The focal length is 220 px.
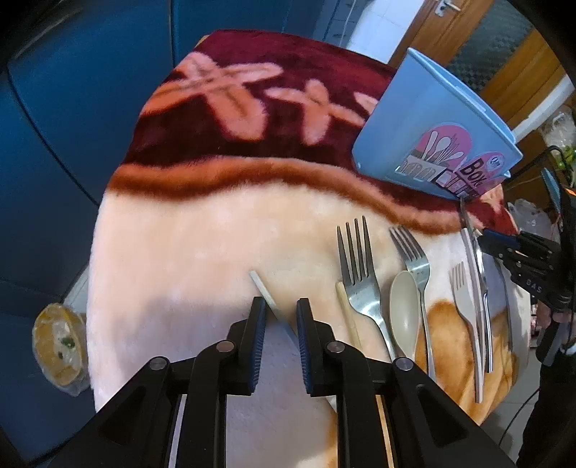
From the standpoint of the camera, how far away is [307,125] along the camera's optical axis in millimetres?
176

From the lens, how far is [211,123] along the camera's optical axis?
0.155m

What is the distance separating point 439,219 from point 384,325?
12.1 centimetres

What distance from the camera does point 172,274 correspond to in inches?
4.56

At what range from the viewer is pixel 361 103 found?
0.686 ft

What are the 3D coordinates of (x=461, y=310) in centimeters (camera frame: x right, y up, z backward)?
(16.2, -5.9, -14.8)

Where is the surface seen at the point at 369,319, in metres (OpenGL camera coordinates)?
(0.056, -0.048, -0.132)

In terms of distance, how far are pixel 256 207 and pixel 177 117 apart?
0.365 feet

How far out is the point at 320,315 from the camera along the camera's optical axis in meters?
0.126

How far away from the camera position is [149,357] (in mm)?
99

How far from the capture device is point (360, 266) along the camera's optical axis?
0.138 metres

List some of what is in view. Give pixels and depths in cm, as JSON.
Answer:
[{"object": "blanket", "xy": [202, 259], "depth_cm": 12.2}, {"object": "white chopstick", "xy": [265, 292], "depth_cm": 12.3}, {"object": "beige spoon", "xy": [405, 306], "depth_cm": 13.1}]

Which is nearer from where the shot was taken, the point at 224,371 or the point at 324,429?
the point at 224,371

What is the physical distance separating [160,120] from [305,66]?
7.70 inches

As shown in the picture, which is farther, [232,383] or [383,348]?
[383,348]

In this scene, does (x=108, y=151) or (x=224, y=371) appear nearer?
(x=224, y=371)

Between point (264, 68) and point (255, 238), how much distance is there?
0.211 metres

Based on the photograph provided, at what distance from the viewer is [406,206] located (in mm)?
169
